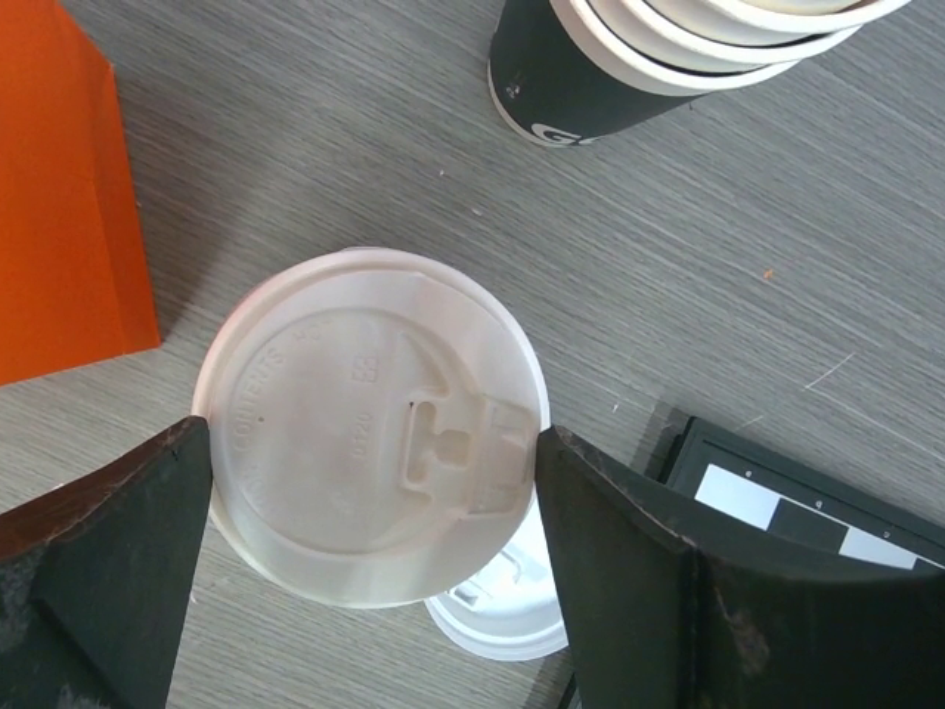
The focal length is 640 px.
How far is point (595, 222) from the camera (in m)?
0.27
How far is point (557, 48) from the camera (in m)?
0.19
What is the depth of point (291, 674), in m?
0.27
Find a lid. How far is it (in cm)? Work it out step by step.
Position in the image: (369, 392)
Edges: (345, 252), (402, 603)
Apparent size = √((402 - 345)² + (603 - 252)²) = 356 px
True size ≈ 8.2 cm
Distance = focal length · true size / apparent size = 640 · 8.2 / 356 = 14.7 cm
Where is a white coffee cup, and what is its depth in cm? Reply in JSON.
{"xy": [705, 55], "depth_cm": 15.3}
